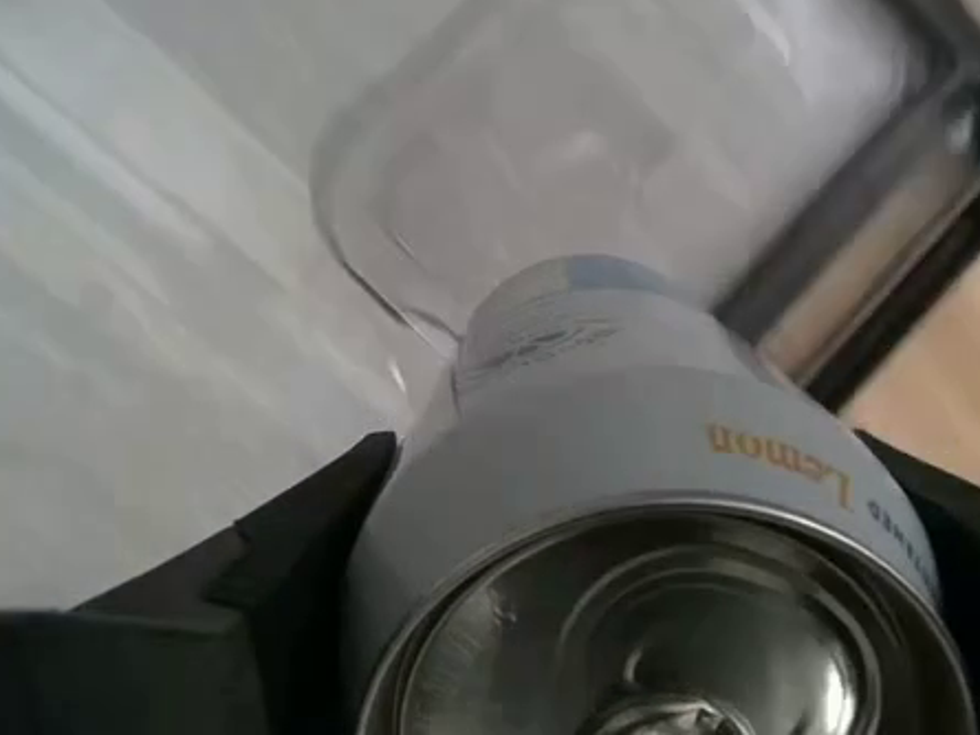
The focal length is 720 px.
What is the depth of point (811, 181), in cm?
34.5
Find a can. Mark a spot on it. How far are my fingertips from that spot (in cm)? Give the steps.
Where the fingertips would meet: pixel (621, 460), depth ~ 10.9 cm
Can: pixel (641, 568), depth ~ 6.7 cm
Ahead = object depth - fingertip depth = 6.7 - 10.9 = -4.2 cm
Right of the fingertips ~ -0.2 cm
Down from the fingertips ~ 0.3 cm
Distance = sqrt(ahead**2 + right**2 + down**2) = sqrt((-4.2)**2 + (-0.2)**2 + 0.3**2) = 4.2 cm
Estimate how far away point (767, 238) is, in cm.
34.5
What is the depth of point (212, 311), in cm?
29.8
